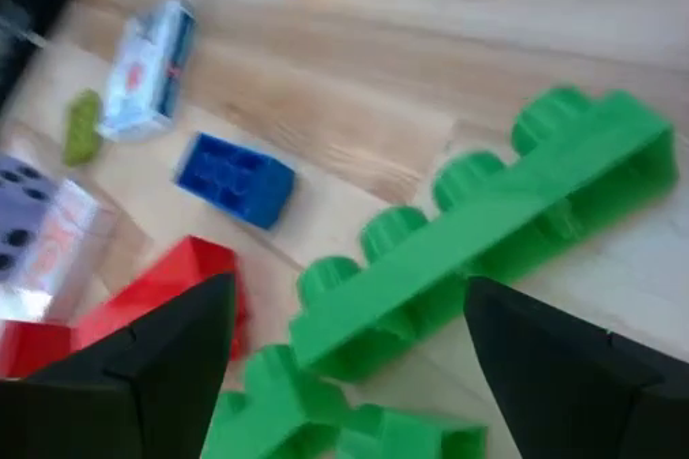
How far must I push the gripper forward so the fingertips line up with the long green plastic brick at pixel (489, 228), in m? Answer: Approximately 0.021 m
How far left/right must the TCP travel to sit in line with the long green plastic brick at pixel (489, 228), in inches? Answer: 1.6 in to the right
